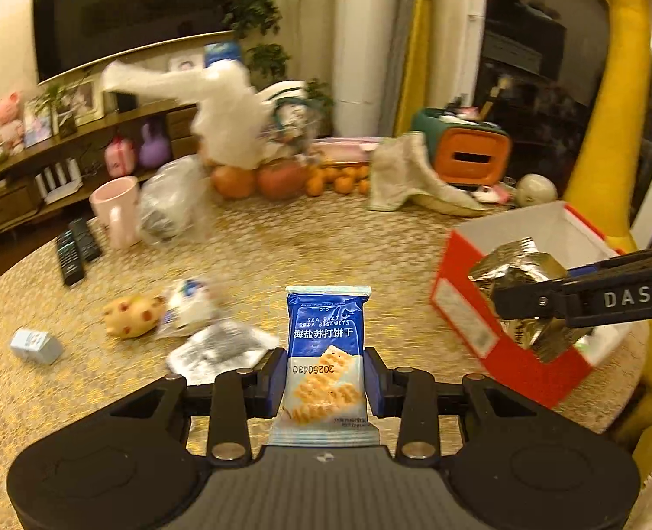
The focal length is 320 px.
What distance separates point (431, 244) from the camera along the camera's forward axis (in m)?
0.49

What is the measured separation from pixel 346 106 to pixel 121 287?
158.2 cm

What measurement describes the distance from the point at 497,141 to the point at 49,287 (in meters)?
0.88

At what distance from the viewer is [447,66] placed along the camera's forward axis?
4.439 feet

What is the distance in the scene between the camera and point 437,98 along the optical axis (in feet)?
4.90

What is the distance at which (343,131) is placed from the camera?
173.1cm

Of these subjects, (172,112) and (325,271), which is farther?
(172,112)

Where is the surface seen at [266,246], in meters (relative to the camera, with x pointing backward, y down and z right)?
(-0.472, -0.028, -0.087)

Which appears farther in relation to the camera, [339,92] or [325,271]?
[339,92]

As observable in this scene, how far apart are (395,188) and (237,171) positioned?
285 millimetres

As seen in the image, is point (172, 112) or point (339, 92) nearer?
point (172, 112)

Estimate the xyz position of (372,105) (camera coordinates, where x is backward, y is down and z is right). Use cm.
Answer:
(-160.2, -86.7, 25.0)

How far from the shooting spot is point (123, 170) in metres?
1.36

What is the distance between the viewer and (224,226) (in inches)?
20.05

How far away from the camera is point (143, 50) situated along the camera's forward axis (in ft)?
4.19

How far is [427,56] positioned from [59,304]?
1.77m

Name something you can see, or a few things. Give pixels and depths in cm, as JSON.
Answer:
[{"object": "blue soda biscuit packet", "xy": [325, 358], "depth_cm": 14.4}, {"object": "gold-patterned table", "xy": [327, 249], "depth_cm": 46.9}]

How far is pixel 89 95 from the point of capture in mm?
1251
